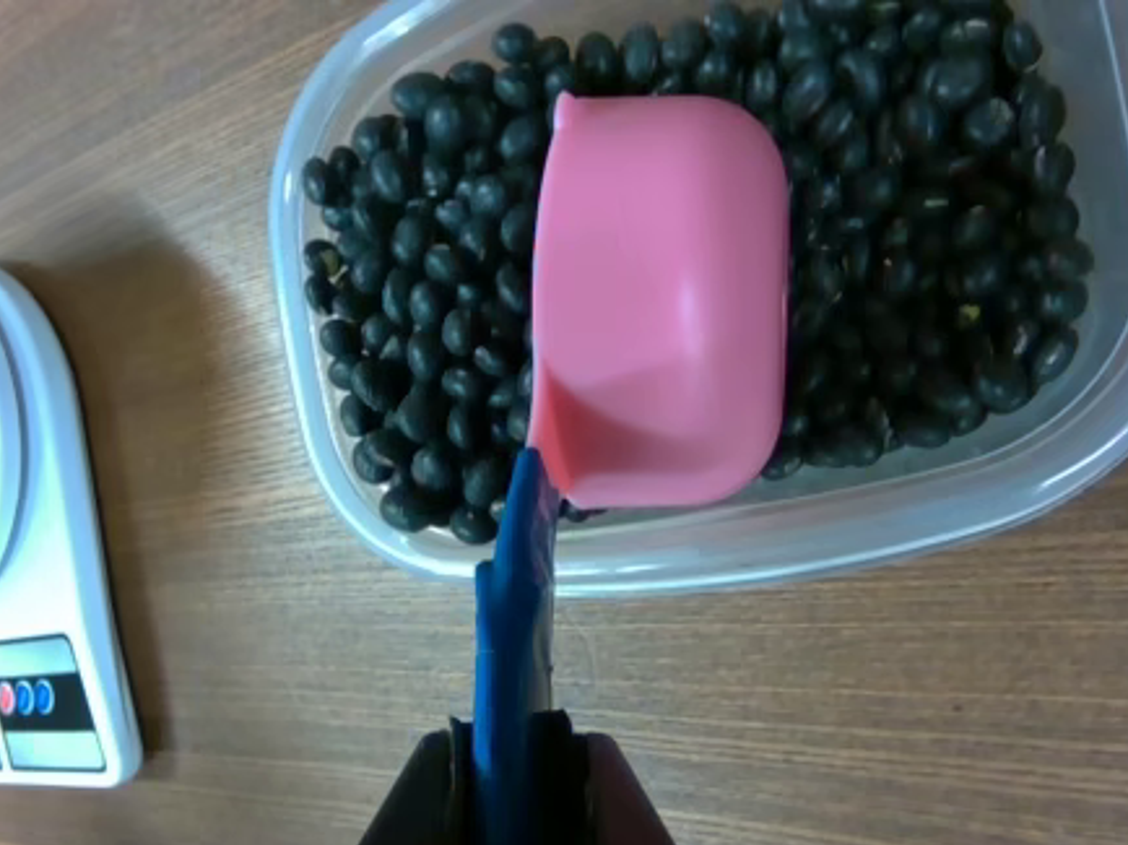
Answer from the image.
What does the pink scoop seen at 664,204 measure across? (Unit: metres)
0.038 metres
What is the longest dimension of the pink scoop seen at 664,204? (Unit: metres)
0.064 metres
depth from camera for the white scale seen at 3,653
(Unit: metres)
0.332 metres
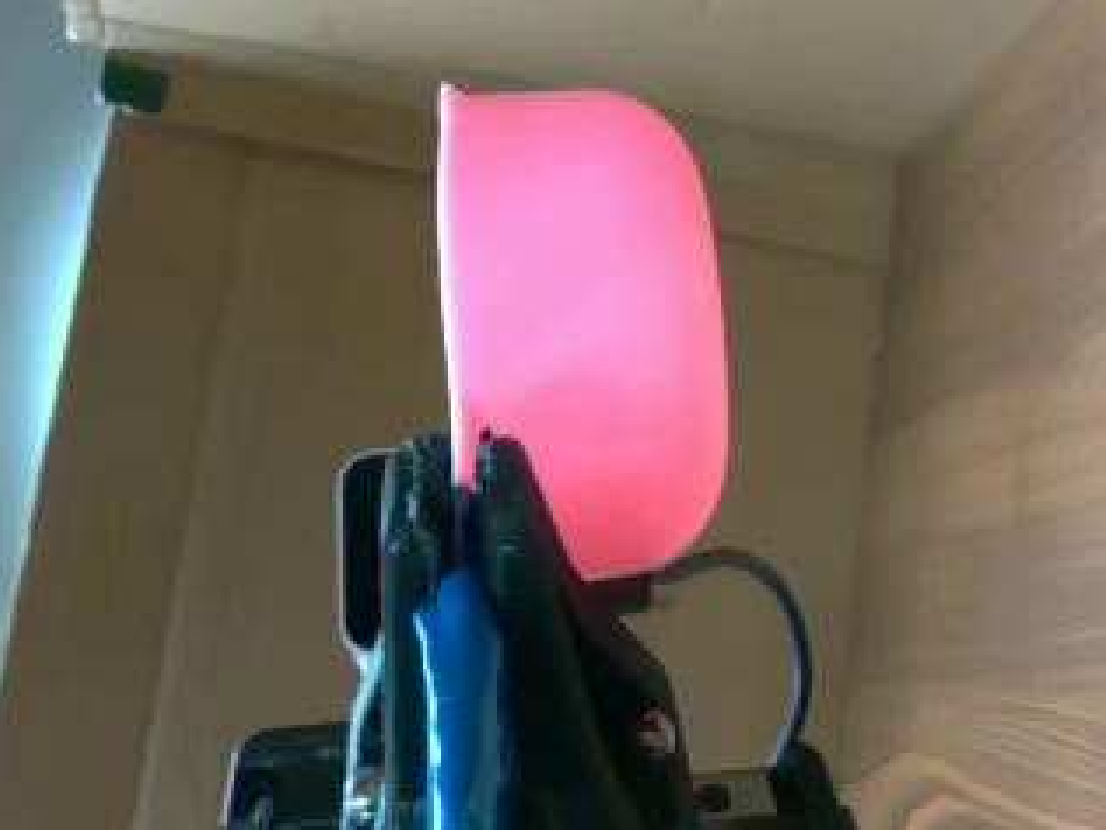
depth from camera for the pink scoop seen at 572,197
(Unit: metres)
0.137 metres
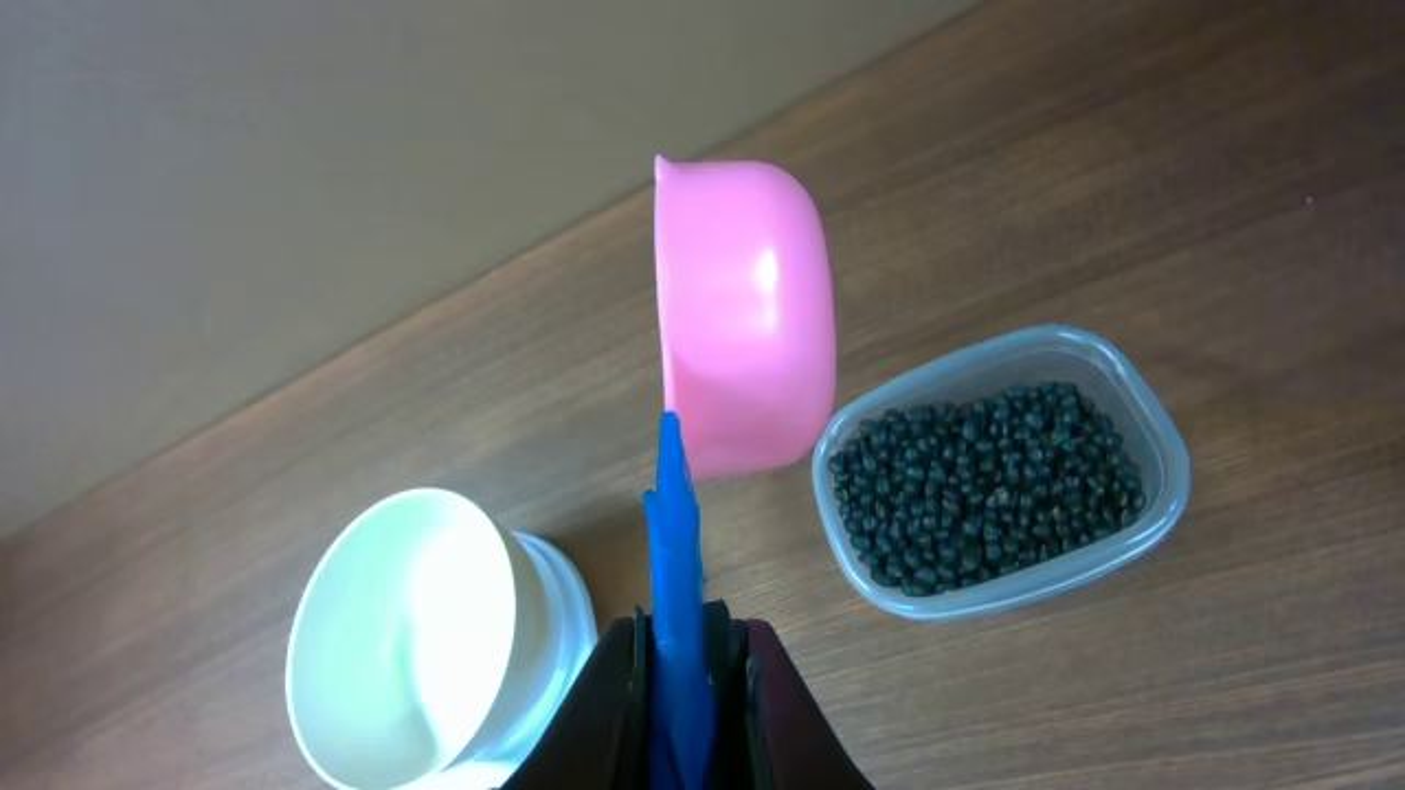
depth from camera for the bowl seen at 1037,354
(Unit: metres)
0.357 metres
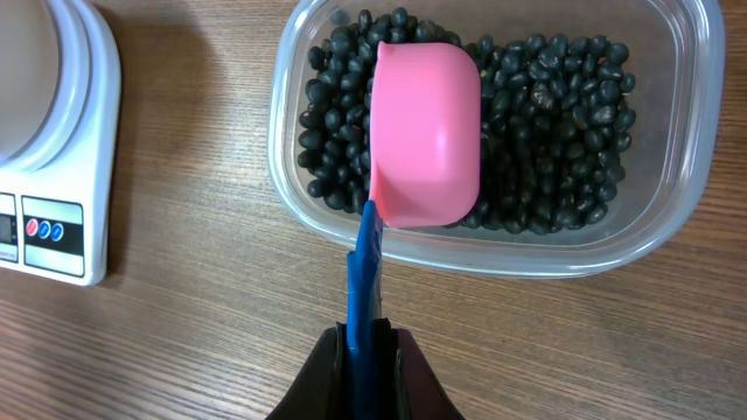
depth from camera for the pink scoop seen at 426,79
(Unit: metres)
0.123 metres
